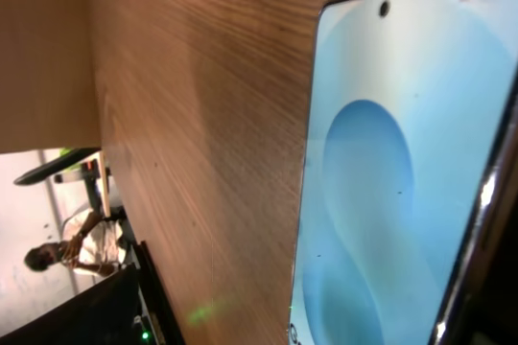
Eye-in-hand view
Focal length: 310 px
What is the separation between the fingertips and the phone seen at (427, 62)? In cm, please. Number only.
Answer: 7.4
